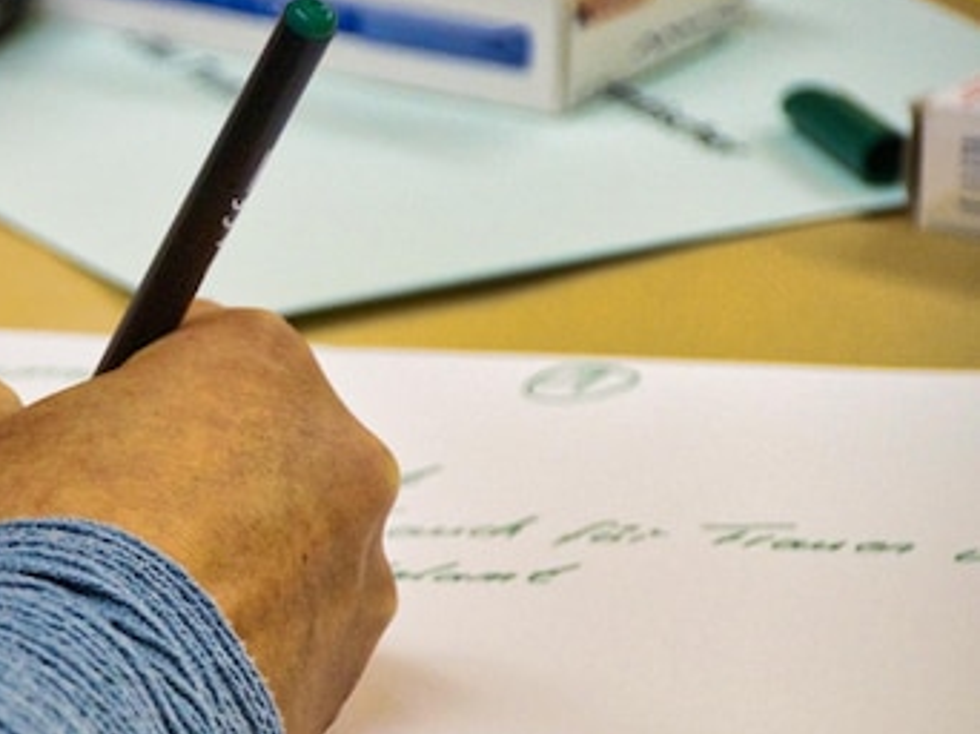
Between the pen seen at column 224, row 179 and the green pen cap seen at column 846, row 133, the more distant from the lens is the green pen cap.
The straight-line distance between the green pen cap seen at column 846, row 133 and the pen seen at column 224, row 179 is 25.4 centimeters.
